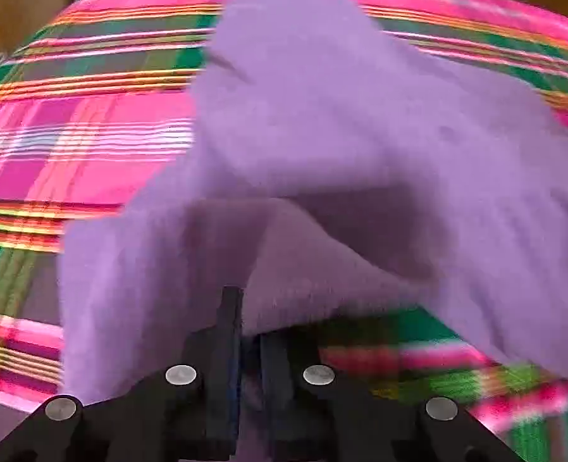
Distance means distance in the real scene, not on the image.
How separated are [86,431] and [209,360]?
34mm

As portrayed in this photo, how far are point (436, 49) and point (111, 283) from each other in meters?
0.31

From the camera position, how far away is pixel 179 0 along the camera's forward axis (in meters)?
0.35

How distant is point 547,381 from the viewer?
0.13 meters

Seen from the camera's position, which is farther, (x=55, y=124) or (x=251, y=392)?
(x=55, y=124)

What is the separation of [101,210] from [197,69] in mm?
137

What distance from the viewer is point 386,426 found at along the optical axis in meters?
0.07

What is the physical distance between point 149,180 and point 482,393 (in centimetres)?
17.8

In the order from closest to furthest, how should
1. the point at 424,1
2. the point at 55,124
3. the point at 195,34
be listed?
the point at 55,124 → the point at 195,34 → the point at 424,1

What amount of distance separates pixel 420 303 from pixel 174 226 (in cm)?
9.9

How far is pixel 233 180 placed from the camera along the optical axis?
0.17 metres

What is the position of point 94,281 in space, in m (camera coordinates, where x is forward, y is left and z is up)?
(0.131, 0.069, -0.020)

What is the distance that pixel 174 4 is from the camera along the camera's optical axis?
34.6 centimetres

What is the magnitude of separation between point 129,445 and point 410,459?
5.4 centimetres

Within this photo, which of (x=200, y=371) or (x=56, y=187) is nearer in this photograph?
(x=200, y=371)

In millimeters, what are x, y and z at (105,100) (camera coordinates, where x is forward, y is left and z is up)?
(236, 122, 87)

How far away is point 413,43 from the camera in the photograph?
11.60 inches

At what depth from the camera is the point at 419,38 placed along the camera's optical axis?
304 mm

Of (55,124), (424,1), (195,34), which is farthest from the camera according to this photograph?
(424,1)

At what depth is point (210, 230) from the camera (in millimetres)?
136

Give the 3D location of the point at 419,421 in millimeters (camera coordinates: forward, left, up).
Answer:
(69, -27, -38)

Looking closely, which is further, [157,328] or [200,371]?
[157,328]

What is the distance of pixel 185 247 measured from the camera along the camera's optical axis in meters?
0.14
